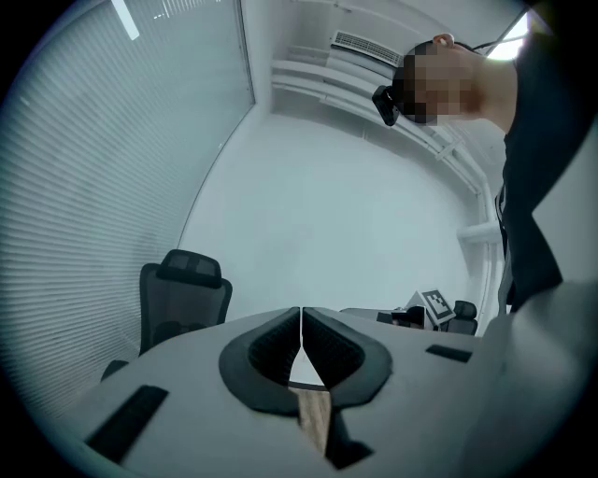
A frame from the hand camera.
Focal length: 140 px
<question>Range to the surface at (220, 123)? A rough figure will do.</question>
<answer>~778 mm</answer>
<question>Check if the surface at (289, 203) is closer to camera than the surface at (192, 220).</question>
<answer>No</answer>
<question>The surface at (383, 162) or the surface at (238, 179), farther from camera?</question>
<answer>The surface at (383, 162)</answer>
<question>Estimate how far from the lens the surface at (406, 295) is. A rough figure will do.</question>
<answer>~1127 mm</answer>
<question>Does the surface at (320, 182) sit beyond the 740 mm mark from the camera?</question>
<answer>Yes</answer>
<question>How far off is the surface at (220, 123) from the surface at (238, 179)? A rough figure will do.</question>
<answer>~506 mm</answer>
